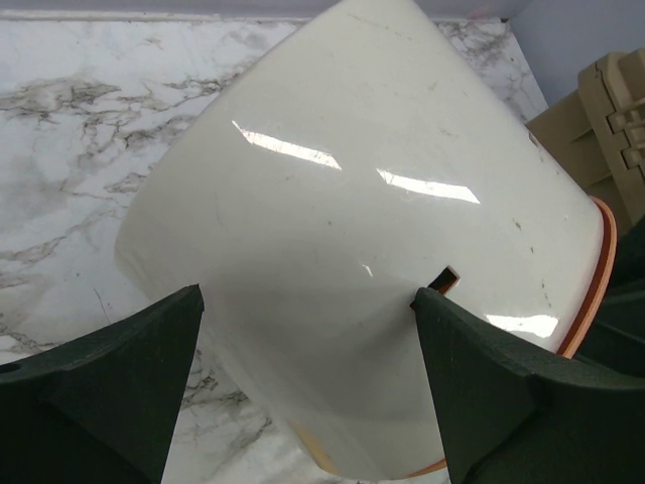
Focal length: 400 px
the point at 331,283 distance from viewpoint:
151 mm
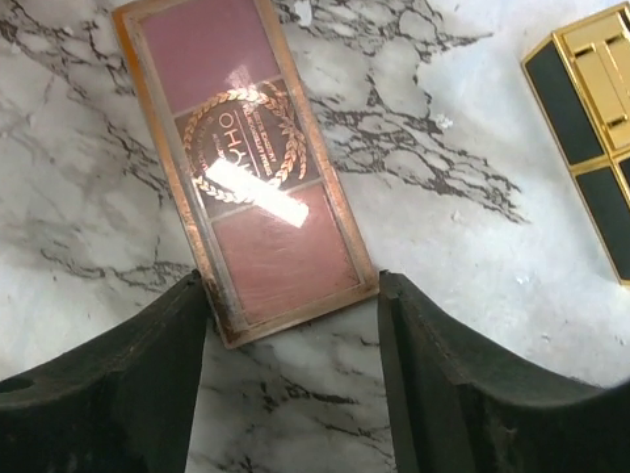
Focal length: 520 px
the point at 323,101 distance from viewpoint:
157 mm
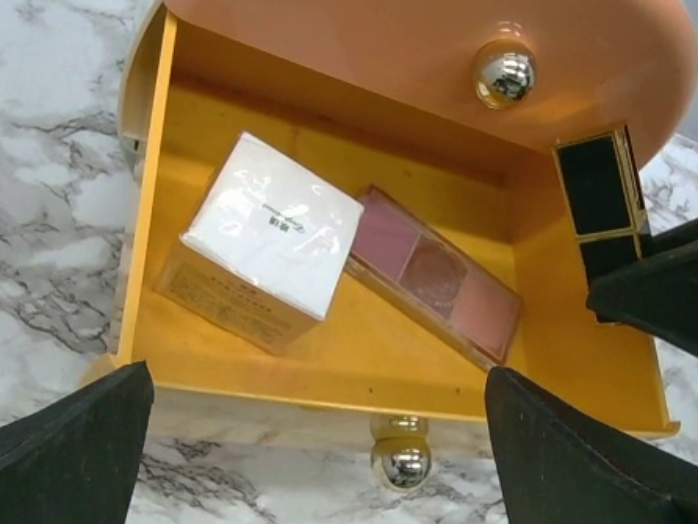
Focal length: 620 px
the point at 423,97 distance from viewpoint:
236 mm
